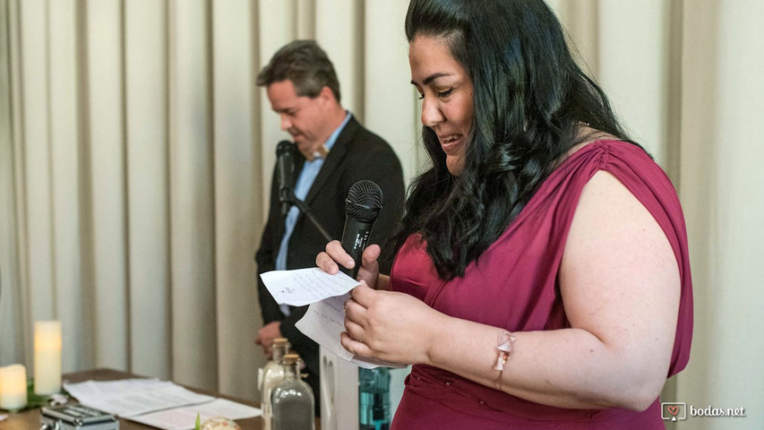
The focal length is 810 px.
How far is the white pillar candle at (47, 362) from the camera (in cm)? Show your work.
Endpoints: (47, 320), (47, 396)
Real span ≈ 22.8 cm
Apparent span = 396 − 320 = 76 px
Distance = focal length × real span / apparent span = 810 × 22.8 / 76 = 243.0 cm
